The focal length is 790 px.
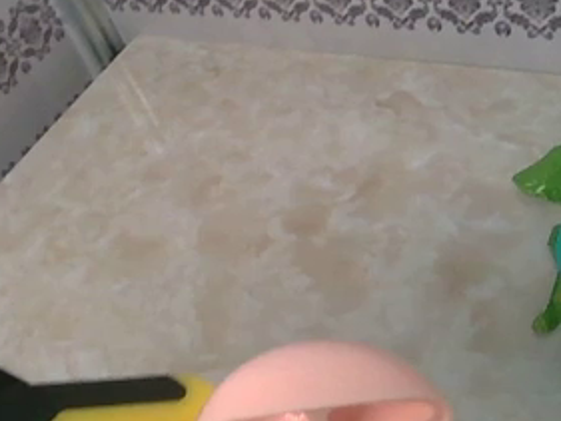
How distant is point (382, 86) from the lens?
708mm

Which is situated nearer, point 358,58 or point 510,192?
point 510,192

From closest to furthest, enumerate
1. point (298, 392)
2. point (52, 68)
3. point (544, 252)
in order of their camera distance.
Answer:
point (298, 392) → point (544, 252) → point (52, 68)

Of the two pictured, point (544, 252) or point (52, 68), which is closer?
point (544, 252)

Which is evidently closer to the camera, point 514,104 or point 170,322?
point 170,322

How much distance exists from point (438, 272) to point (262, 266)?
13.4cm

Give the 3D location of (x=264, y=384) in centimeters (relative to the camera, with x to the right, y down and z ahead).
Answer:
(-0.3, 3.0, 13.6)

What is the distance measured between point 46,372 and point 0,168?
0.339 metres

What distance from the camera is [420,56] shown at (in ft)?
2.340

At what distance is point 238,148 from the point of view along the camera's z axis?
71.1 cm

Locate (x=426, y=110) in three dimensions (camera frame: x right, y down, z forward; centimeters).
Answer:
(12.3, -8.5, 67.0)

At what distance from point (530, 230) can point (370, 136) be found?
0.557 ft

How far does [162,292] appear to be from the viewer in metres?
0.619

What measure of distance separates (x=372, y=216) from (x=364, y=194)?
0.087ft

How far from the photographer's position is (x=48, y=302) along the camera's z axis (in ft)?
2.138

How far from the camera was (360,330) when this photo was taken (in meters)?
0.540

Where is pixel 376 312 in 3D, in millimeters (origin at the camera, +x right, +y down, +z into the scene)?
(65, 70, 545)

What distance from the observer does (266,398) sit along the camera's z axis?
13.4 cm

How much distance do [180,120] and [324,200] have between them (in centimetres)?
20.5

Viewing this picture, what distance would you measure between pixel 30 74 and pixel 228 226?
365mm

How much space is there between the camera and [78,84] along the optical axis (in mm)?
929

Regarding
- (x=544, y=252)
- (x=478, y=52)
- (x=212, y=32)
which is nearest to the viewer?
(x=544, y=252)

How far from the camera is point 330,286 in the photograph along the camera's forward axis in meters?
0.573
